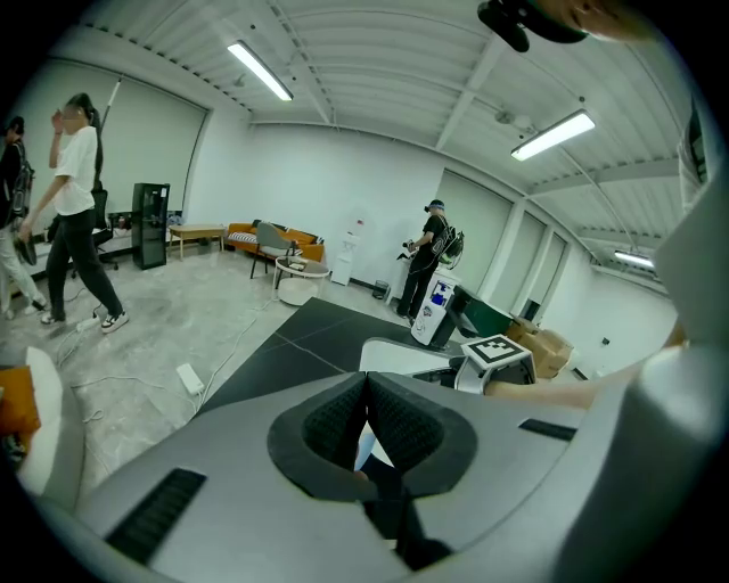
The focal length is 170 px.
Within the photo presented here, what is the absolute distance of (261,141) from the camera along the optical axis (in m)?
2.623

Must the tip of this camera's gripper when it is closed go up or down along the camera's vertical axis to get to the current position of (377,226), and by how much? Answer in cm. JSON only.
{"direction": "up", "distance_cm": 121.4}

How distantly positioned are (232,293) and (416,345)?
81.23 inches

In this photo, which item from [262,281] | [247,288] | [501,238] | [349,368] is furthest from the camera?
[501,238]

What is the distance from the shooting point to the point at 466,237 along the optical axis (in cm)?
301.7

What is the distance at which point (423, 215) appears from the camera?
2898 millimetres

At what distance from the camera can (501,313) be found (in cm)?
268.2

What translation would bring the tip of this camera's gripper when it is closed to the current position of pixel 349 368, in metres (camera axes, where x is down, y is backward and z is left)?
(0.092, -0.191, 0.038)

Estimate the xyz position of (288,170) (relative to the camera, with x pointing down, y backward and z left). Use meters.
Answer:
(-2.334, -2.814, 1.490)

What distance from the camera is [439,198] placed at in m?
2.840

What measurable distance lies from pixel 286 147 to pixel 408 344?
13.343 ft

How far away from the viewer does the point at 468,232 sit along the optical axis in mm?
2985

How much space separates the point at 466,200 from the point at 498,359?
364.3cm

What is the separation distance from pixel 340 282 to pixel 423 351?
269.9 cm

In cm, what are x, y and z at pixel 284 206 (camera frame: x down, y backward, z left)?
(-164.0, -303.2, 159.6)

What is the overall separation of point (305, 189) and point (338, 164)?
77.3cm

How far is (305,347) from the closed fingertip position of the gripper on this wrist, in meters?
0.243

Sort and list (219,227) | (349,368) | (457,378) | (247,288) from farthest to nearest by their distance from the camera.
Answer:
1. (219,227)
2. (247,288)
3. (349,368)
4. (457,378)

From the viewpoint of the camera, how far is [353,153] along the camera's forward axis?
2.663 meters

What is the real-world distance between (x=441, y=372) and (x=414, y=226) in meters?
3.146

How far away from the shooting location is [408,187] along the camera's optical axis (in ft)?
9.096

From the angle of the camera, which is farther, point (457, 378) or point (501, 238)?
point (501, 238)

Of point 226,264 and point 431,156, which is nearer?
point 226,264

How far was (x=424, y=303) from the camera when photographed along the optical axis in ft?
1.564

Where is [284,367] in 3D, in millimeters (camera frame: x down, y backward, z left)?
(127, -254, 133)

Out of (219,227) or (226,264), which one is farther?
(219,227)

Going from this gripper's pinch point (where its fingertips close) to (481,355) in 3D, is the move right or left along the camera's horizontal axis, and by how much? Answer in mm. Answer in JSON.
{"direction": "right", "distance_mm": 132}
